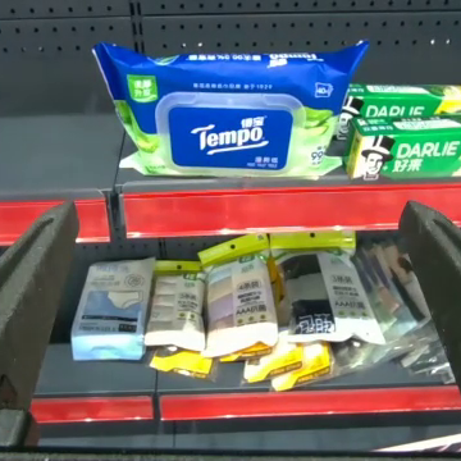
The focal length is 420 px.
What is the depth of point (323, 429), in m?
0.770
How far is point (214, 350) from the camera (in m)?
0.691
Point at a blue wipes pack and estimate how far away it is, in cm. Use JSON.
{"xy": [227, 114], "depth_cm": 31.8}
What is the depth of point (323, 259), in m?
0.755
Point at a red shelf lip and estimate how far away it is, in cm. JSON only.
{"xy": [357, 206], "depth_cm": 37.7}
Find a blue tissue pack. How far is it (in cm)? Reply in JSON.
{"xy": [110, 314], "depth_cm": 71.9}
